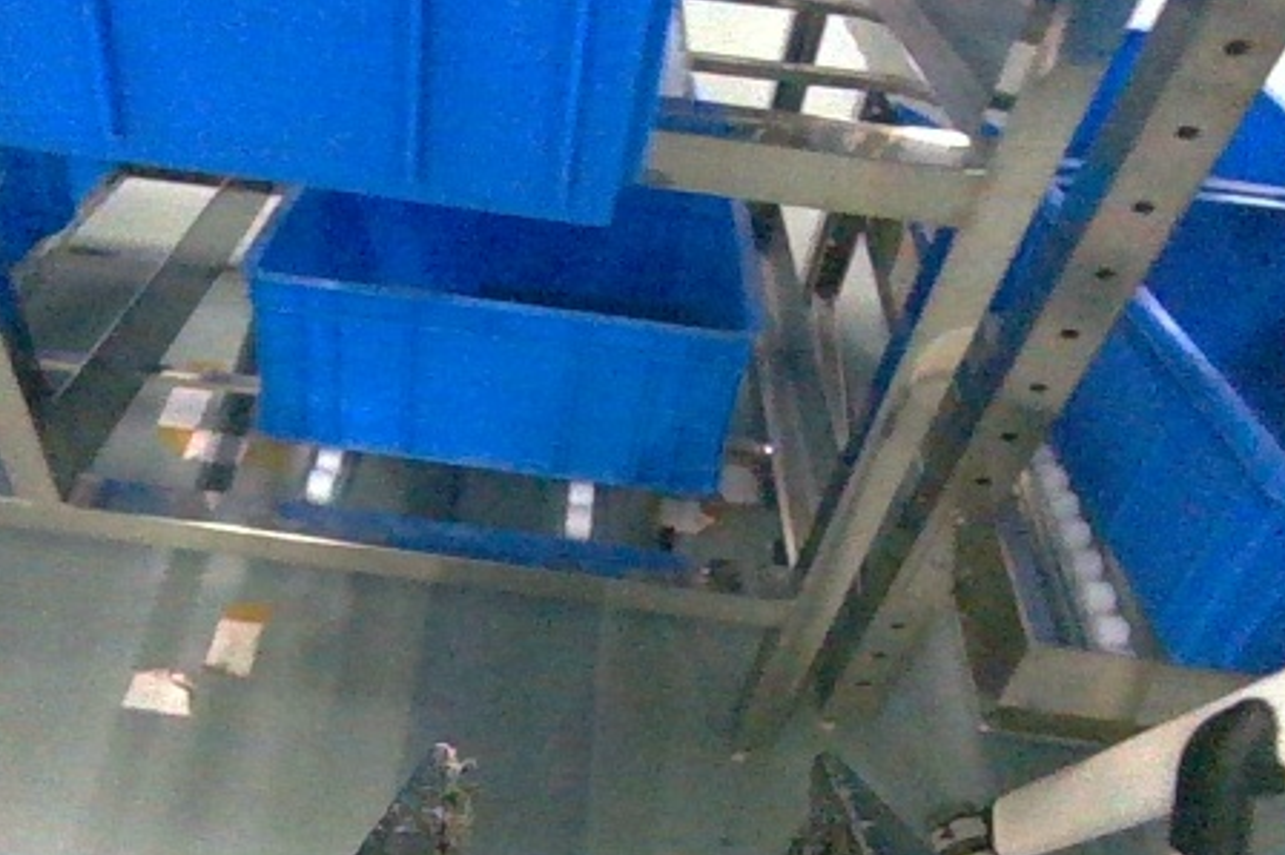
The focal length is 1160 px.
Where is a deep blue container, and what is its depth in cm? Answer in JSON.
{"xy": [428, 331], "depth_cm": 95.3}
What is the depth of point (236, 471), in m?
1.362
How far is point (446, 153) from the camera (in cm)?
49.8
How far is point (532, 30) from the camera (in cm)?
46.0
